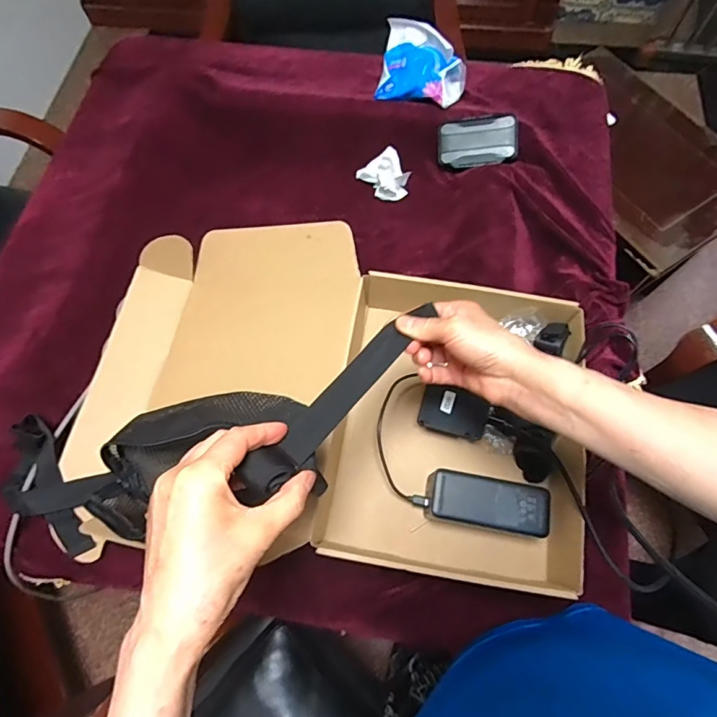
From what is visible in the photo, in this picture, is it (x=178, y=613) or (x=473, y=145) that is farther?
(x=473, y=145)

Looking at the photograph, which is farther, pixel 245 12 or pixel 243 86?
pixel 245 12

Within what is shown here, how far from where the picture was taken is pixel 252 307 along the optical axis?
0.638m

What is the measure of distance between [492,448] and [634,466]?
0.239 metres

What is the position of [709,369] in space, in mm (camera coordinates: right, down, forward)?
(628, 20, 833)

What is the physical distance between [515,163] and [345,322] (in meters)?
0.412

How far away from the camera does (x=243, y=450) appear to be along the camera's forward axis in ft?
1.019

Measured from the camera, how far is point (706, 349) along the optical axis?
0.833 metres

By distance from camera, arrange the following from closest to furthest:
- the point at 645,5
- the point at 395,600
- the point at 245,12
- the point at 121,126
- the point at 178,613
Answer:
1. the point at 178,613
2. the point at 395,600
3. the point at 121,126
4. the point at 245,12
5. the point at 645,5

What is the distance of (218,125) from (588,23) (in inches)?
81.05

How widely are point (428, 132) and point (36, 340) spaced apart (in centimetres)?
68.4

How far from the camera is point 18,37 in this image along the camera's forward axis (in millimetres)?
1916

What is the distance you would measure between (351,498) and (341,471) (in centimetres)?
3.5

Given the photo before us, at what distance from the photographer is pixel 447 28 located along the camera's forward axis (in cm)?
116.2

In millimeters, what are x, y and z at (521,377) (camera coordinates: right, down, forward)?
(127, 15, 361)

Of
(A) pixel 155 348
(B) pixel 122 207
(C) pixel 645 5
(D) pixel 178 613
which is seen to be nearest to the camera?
(D) pixel 178 613

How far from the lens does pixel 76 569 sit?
56.3 centimetres

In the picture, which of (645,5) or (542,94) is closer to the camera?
(542,94)

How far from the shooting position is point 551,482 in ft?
1.809

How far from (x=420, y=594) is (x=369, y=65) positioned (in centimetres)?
89.0

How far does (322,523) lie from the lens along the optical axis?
54.7cm

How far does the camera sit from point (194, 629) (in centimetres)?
25.8

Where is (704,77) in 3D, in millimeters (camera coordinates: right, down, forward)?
(1355, -1100, 1825)
